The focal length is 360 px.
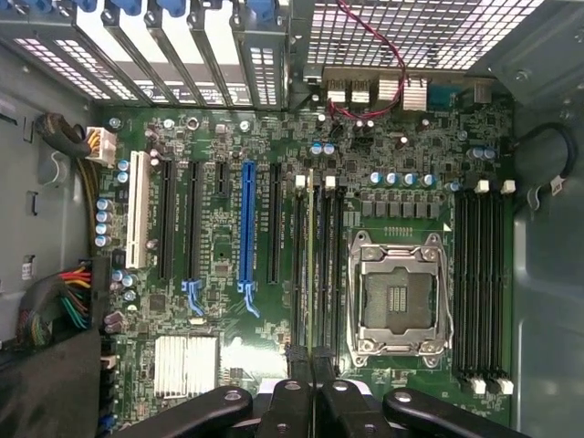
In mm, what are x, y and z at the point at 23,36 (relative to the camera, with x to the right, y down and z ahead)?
(-138, -96, 183)

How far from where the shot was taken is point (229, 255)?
0.280 meters

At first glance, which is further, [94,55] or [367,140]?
[367,140]

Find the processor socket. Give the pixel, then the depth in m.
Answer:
[397,292], 0.278 m

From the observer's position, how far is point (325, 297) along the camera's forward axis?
10.95 inches

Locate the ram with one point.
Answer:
(310, 265)

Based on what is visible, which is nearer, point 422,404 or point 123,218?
point 422,404

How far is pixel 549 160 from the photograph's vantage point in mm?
249

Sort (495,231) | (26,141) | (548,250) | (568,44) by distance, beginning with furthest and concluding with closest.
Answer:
(495,231), (548,250), (26,141), (568,44)

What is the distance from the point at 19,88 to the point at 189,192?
0.120 m

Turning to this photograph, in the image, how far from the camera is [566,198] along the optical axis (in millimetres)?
237

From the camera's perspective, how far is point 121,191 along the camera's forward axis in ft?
0.906

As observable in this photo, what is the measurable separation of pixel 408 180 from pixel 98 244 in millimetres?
241

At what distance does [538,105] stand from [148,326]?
31.9 cm

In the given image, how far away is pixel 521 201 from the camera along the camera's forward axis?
0.280 meters

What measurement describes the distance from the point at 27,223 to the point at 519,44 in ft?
1.021

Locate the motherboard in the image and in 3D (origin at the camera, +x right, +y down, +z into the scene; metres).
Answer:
(220, 247), at (-0.055, 0.019, 0.280)

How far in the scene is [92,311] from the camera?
25.2 centimetres

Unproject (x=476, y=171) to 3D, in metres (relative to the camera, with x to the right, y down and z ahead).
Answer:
(0.149, -0.042, 0.286)

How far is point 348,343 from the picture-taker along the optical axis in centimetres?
27.7
